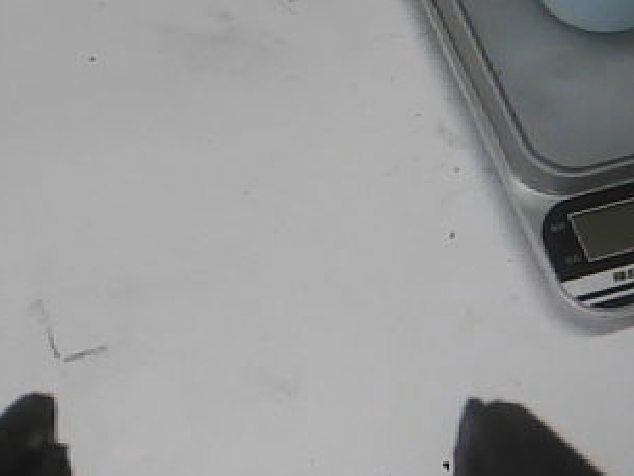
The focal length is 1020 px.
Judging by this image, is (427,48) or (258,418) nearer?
(258,418)

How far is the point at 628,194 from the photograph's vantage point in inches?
16.26

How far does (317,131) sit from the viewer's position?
441 mm

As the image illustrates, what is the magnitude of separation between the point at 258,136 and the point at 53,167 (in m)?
0.09

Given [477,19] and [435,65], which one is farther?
[435,65]

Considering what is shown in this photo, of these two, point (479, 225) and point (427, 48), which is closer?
point (479, 225)

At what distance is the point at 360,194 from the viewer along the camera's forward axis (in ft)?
1.41

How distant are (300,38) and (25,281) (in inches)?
6.50

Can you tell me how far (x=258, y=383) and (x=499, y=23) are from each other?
0.18 m

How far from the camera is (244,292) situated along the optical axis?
1.329 ft

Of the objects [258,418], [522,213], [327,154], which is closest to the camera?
[258,418]

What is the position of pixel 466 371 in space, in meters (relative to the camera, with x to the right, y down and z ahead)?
(0.058, 0.051, 0.397)

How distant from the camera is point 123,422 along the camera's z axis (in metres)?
0.38

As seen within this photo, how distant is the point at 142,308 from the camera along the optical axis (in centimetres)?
39.8

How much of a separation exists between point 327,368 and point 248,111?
122 millimetres

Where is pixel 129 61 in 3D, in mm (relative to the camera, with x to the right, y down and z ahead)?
(-83, -79, 451)

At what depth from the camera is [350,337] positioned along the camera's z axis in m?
0.40

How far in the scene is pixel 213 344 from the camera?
1.294ft

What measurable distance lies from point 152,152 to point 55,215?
49 millimetres

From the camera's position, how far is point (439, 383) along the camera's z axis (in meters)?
0.39

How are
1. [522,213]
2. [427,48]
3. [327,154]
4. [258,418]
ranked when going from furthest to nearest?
[427,48], [327,154], [522,213], [258,418]

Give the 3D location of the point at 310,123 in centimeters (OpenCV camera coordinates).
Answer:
(-0.3, -5.0, 44.3)

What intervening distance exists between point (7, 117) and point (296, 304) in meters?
0.15
